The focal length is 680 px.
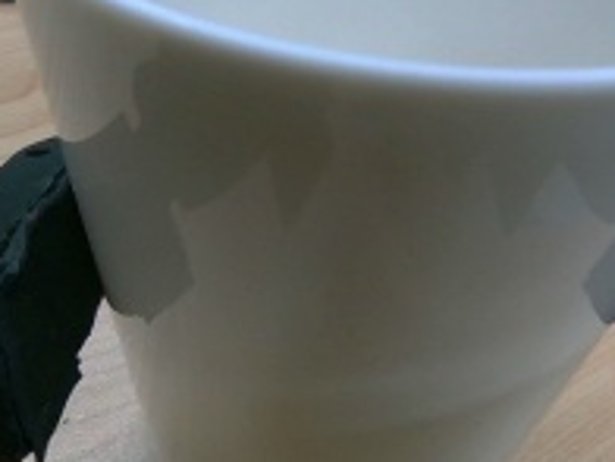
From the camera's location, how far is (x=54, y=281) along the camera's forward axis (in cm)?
8.1

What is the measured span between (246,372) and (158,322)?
11mm

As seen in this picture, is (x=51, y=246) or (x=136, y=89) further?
(x=51, y=246)

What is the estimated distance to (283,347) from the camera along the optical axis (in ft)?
0.216

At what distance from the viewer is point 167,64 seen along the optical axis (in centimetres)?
4.7

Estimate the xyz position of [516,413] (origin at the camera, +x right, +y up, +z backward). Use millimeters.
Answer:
(24, -21, -79)

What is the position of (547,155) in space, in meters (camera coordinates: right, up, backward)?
(0.017, 0.005, -0.048)

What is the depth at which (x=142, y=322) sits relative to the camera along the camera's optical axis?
0.077 meters

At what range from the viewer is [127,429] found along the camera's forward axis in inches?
5.27

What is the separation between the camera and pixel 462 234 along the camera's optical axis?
53mm

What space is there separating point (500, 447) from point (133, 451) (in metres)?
0.074

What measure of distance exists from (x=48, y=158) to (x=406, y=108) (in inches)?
2.33

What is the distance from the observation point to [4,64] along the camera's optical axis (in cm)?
20.5

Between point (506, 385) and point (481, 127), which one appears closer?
point (481, 127)

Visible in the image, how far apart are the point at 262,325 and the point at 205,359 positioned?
12 mm

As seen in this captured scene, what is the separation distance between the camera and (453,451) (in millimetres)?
81

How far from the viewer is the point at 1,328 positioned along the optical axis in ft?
0.233

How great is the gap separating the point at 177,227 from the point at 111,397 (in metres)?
0.089

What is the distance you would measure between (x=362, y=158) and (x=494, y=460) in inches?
2.29

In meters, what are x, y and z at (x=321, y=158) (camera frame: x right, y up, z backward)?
(0.001, 0.005, -0.048)

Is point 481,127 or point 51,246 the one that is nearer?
point 481,127
